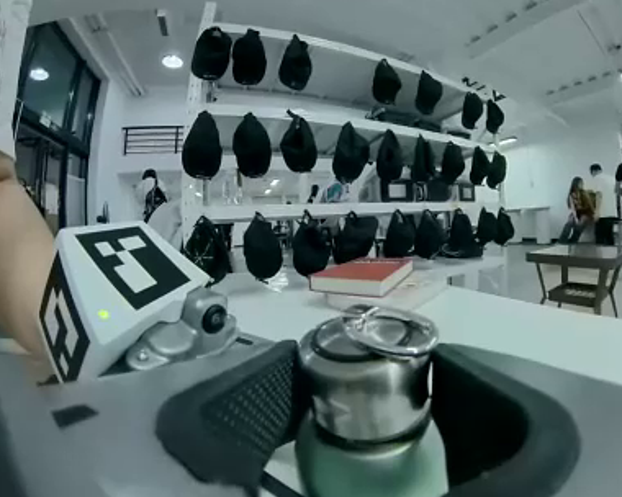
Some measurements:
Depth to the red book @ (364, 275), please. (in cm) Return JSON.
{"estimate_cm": 49.3}
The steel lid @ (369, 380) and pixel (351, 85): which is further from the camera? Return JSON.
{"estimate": "pixel (351, 85)"}
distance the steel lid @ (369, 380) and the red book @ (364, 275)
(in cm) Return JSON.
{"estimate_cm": 42.4}
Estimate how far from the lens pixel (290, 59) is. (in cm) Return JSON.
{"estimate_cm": 89.6}
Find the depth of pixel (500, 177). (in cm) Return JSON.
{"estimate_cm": 128.9}
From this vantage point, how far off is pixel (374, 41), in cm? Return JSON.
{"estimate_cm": 199.9}
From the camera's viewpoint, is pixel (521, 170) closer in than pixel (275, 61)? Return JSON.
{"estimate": false}
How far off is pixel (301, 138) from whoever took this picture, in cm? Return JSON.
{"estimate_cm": 94.1}
